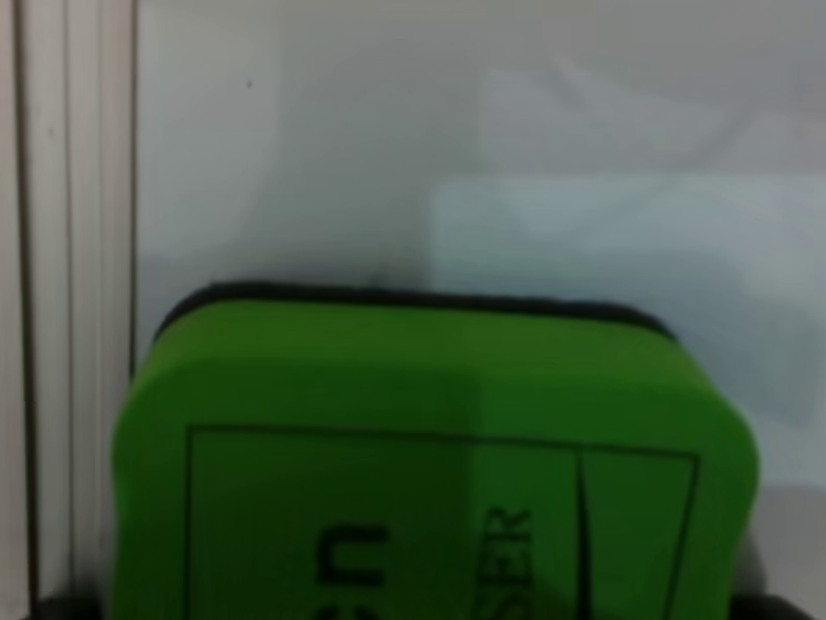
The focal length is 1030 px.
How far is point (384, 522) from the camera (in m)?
0.10
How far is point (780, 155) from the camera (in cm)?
10.9
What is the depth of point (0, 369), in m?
0.12
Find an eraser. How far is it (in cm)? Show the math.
Pixel: (430, 529)
Opposite edges: (116, 532), (741, 532)
Span in pixels = 741 - 116 = 625 px
Physical span ~ 5.9 cm
Depth = focal length * physical span / span in pixels = 1030 * 5.9 / 625 = 9.7 cm
